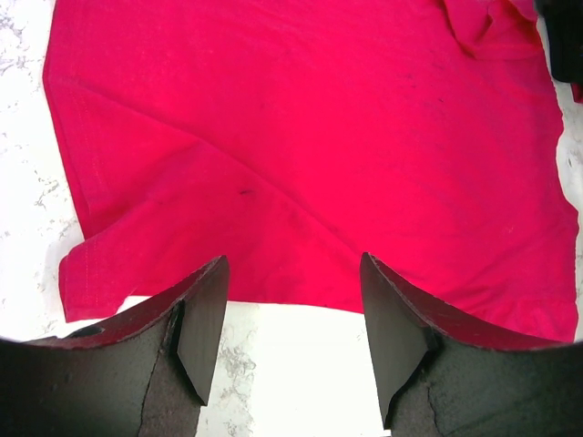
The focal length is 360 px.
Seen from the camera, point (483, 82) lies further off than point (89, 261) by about 23 centimetres.
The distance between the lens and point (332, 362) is 35 centimetres.
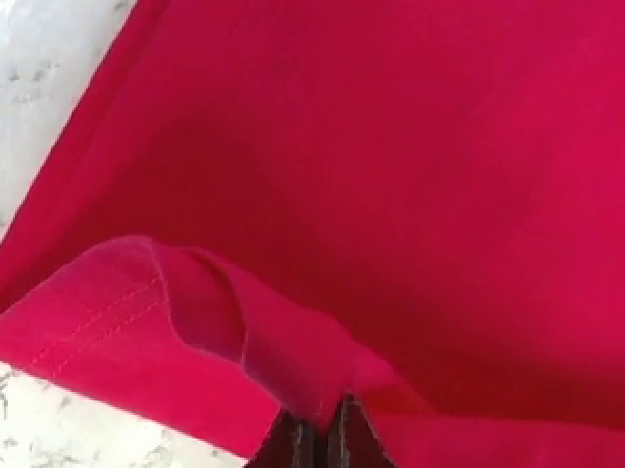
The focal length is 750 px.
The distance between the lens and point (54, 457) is 20 centimetres.
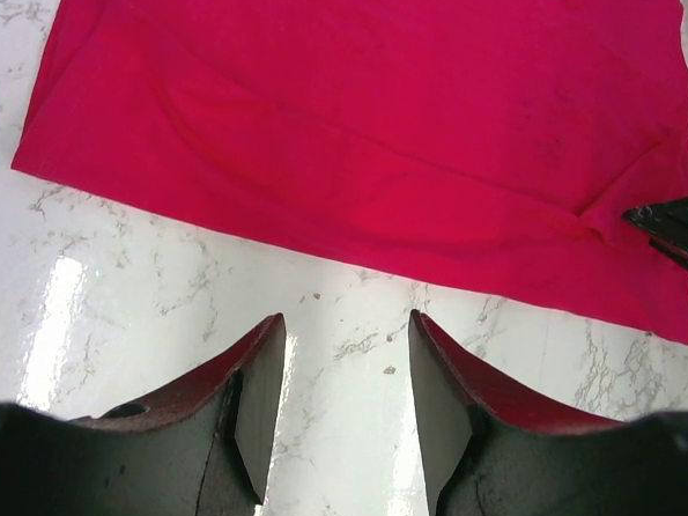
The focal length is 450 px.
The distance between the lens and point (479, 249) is 40 centimetres.
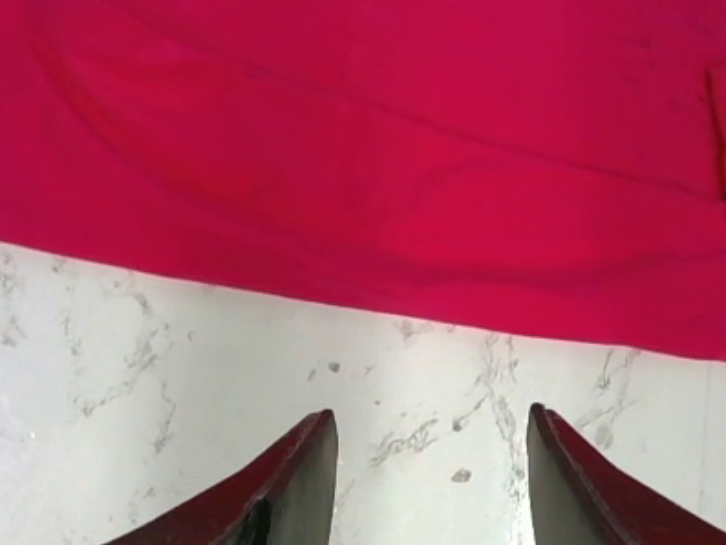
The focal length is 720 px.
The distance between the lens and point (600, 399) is 39 centimetres.
